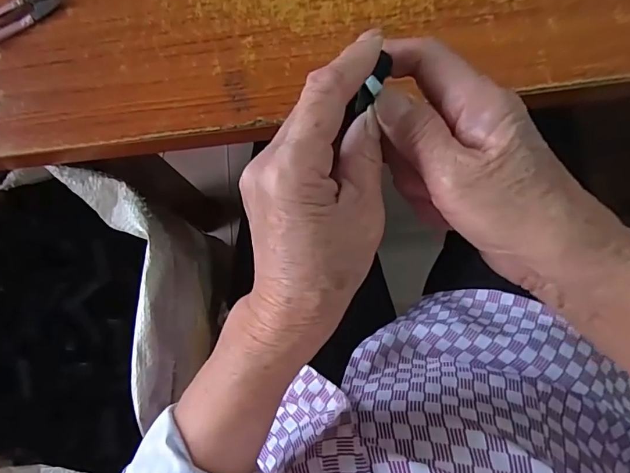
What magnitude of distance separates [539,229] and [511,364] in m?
0.211

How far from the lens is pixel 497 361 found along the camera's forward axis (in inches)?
14.85

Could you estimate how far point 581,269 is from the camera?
202mm

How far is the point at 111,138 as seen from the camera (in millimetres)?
328

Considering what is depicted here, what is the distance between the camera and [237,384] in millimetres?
221

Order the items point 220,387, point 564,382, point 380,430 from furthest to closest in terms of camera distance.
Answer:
point 564,382, point 380,430, point 220,387

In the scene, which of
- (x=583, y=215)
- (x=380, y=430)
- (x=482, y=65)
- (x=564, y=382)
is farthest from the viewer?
(x=564, y=382)

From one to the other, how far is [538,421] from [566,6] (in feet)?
0.893

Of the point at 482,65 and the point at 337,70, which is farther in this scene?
the point at 482,65

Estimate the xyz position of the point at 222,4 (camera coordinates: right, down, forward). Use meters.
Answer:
(-0.071, -0.172, 0.342)

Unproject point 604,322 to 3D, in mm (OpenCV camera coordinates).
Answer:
(128, 40, 219)

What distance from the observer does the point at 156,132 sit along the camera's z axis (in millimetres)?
325

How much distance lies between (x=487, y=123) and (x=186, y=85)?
0.710 ft

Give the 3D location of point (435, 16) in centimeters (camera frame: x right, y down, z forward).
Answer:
(8.0, -15.1, 33.7)

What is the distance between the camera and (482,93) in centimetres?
21.3

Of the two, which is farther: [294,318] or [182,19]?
[182,19]

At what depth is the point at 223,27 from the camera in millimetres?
340

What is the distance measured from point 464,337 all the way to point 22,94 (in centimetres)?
40.1

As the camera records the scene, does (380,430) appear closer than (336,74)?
No

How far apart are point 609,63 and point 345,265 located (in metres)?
0.241

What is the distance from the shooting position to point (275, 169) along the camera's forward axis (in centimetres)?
19.9

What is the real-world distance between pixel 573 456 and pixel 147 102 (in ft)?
1.216

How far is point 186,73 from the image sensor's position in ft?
1.088
